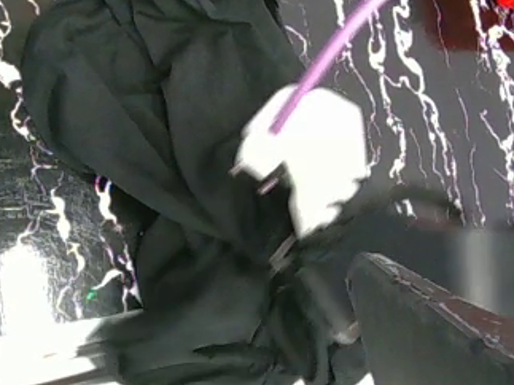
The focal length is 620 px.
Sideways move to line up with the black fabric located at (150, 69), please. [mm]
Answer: Left: 22 millimetres.
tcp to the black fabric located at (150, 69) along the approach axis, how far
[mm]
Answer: 270 millimetres.
